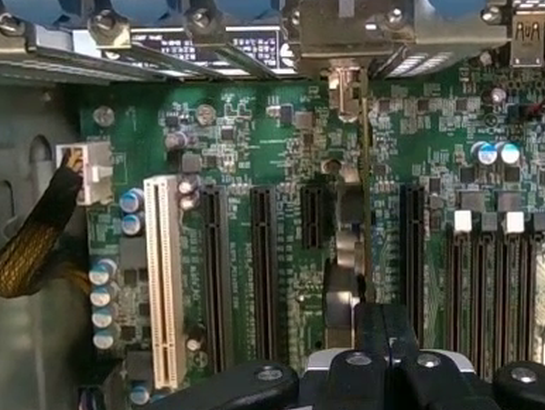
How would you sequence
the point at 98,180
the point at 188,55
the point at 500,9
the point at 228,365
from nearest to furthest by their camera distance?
the point at 500,9
the point at 188,55
the point at 98,180
the point at 228,365

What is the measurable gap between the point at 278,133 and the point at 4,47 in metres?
0.122

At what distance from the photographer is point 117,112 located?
235mm

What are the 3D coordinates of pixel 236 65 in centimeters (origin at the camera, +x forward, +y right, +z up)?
(17.6, -1.1, 4.4)

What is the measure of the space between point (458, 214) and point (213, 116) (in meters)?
0.105

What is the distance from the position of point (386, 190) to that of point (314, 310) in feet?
0.196

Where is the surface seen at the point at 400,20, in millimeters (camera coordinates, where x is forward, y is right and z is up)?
(112, 27, 39)

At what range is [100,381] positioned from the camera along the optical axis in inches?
9.07

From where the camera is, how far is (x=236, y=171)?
0.233 meters

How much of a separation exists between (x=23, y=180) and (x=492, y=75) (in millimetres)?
184

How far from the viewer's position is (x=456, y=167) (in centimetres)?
22.2

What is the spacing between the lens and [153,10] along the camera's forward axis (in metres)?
0.108

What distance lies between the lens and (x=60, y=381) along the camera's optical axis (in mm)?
238

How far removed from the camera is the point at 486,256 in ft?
0.731

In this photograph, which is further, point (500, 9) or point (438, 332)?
point (438, 332)

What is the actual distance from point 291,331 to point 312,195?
0.060 metres

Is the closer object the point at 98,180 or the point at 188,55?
the point at 188,55

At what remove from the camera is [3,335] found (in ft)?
0.662

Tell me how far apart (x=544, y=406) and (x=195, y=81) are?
0.178 metres

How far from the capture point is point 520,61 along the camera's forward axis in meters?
0.198

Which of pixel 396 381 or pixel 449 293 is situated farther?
pixel 449 293

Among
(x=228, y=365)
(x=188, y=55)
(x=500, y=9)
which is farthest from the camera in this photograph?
(x=228, y=365)

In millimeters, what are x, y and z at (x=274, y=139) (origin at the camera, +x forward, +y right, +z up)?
(230, 1, 27)
